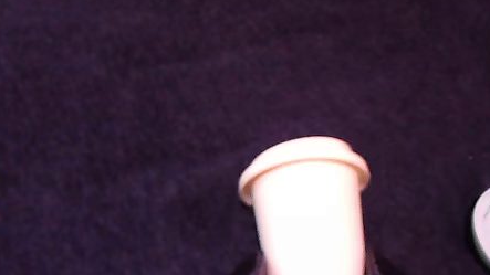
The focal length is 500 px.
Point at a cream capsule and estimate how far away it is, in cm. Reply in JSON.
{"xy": [308, 231], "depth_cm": 11.6}
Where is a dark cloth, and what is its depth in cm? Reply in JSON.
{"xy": [103, 54], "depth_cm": 17.9}
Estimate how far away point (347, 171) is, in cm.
12.6
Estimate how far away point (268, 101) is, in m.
0.180
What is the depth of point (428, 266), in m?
0.151
